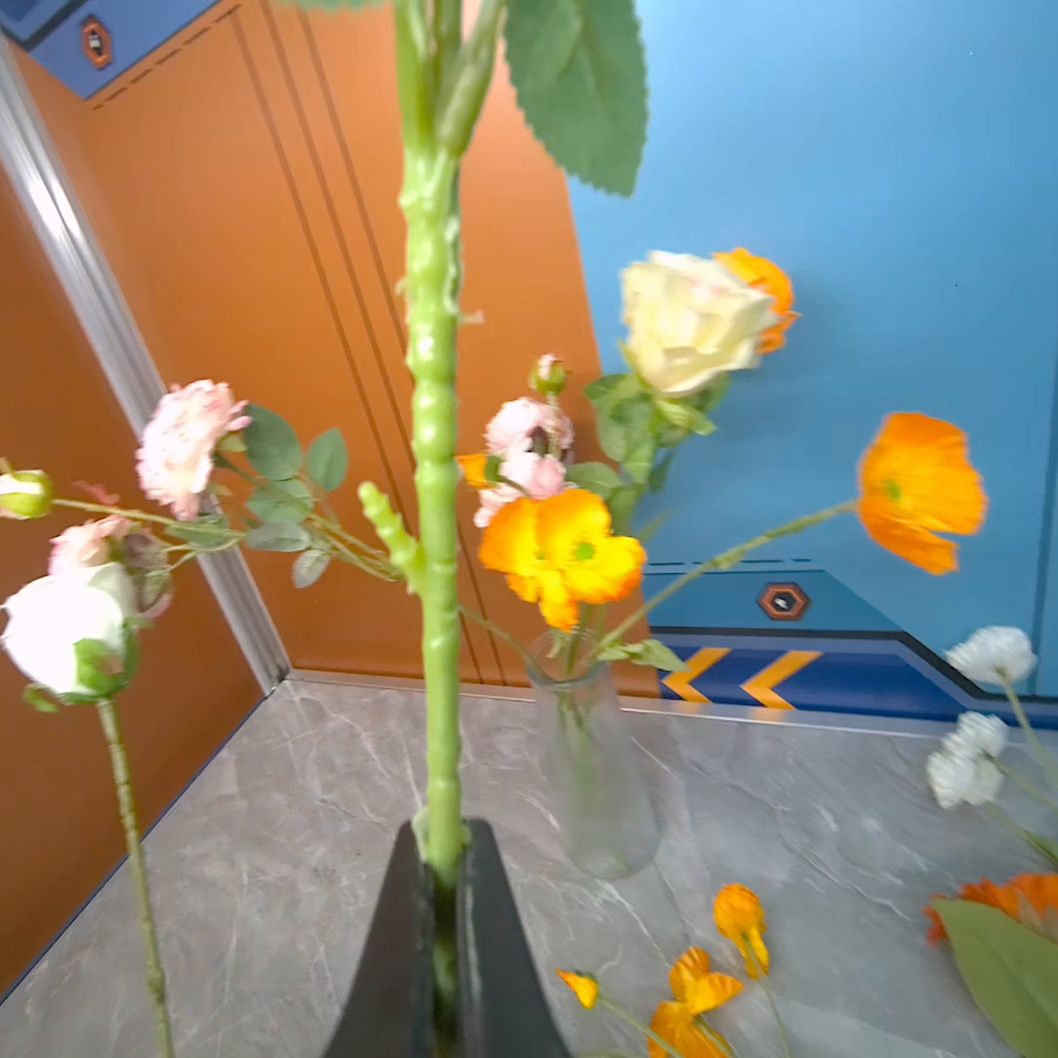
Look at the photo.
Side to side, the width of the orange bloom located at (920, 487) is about 5.7 cm.
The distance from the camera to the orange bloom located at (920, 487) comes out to 24.2 cm.
